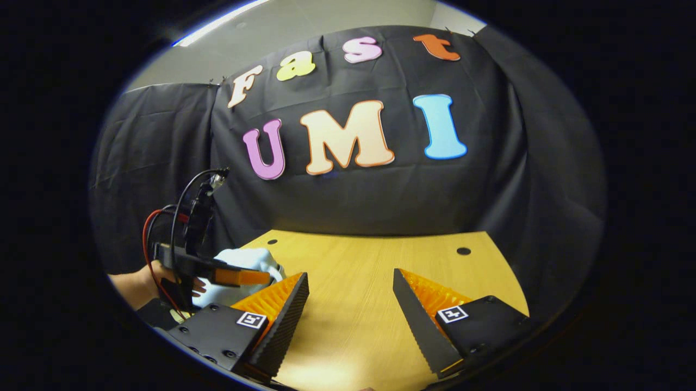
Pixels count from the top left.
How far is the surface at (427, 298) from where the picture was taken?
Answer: Around 3.5 in.
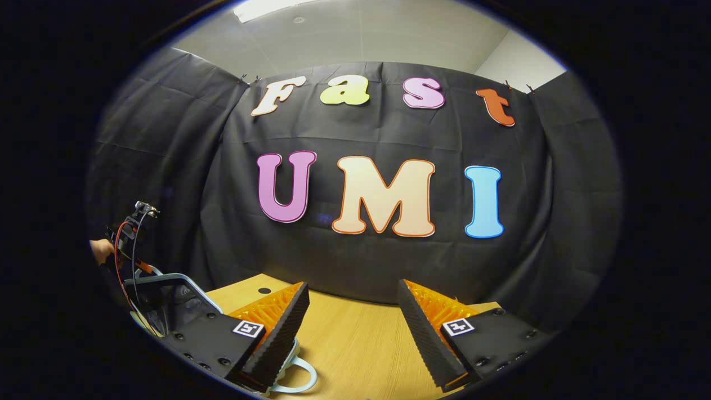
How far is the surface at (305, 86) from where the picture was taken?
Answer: Around 31.3 in.
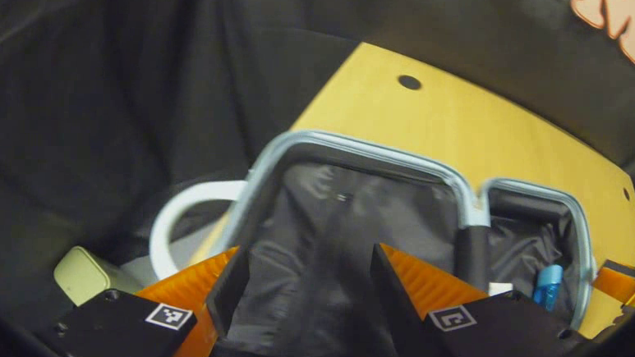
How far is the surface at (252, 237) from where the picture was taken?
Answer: Around 9.2 in.
